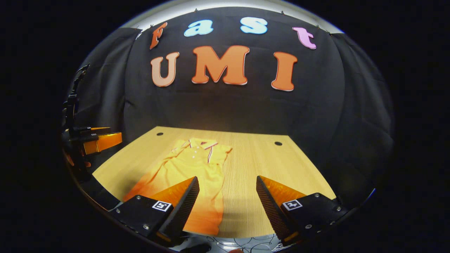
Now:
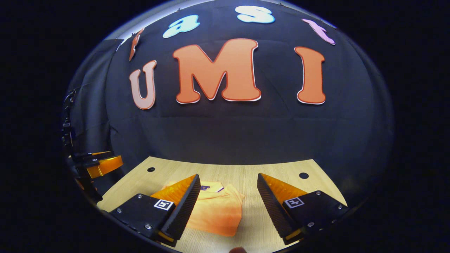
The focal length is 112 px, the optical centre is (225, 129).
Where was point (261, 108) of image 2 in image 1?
[248, 89]
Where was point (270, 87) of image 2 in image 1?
[254, 77]
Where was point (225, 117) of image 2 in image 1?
[223, 94]
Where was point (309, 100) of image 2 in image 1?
[280, 87]
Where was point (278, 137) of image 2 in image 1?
[258, 110]
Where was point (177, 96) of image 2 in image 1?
[192, 78]
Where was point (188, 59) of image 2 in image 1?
[204, 55]
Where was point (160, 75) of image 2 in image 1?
[180, 63]
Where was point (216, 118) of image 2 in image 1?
[217, 94]
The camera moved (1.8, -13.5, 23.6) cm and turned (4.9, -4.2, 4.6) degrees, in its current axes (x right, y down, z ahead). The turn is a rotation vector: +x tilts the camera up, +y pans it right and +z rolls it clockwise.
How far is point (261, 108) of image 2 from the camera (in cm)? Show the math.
In image 1: (248, 89)
Lens distortion: too large to triangulate
Estimated depth ~ 41.3 cm
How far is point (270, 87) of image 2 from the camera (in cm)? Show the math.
In image 1: (254, 77)
Lens distortion: too large to triangulate
Estimated depth ~ 36.8 cm
